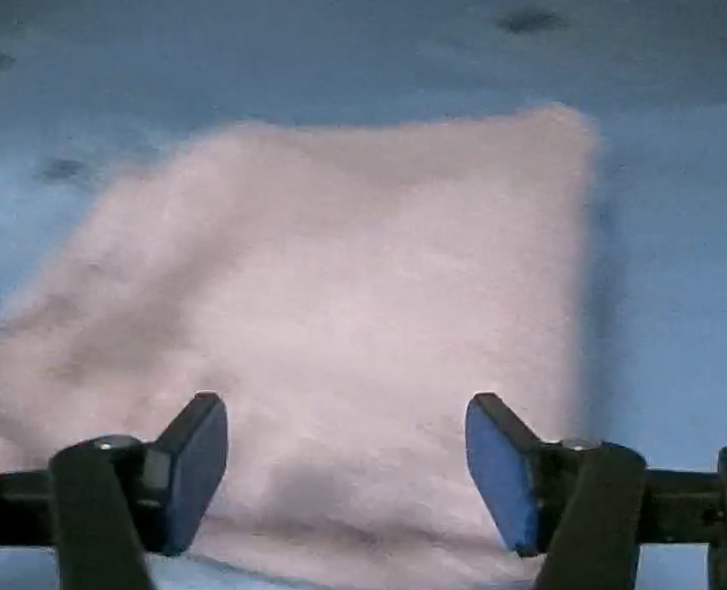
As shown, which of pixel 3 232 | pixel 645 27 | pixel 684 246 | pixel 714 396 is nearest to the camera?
pixel 714 396

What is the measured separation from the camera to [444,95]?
1.533 ft

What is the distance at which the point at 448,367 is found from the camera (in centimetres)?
24.5

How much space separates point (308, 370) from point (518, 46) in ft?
1.180

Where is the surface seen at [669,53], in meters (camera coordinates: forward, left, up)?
(0.456, -0.203, 0.156)

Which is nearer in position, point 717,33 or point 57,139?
point 717,33

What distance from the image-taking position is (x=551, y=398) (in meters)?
0.231

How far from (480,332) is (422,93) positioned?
26.8cm

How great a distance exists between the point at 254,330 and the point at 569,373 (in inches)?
4.05

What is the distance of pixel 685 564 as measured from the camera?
188mm

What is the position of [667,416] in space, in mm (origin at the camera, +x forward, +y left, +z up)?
(243, -103, -42)

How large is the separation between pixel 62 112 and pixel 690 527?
23.79 inches

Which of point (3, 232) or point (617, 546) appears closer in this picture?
point (617, 546)

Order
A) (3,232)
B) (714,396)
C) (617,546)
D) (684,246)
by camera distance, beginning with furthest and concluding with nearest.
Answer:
(3,232), (684,246), (714,396), (617,546)

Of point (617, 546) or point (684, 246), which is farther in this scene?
point (684, 246)

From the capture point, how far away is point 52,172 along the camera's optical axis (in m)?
0.494

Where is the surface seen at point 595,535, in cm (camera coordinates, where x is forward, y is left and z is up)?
(7.5, -2.4, -2.5)

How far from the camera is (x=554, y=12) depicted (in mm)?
555

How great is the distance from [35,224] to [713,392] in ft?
1.267

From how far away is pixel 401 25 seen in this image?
1.920ft

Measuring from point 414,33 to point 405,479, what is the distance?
431mm

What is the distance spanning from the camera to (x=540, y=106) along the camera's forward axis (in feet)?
1.423

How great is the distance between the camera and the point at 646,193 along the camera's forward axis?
0.336m
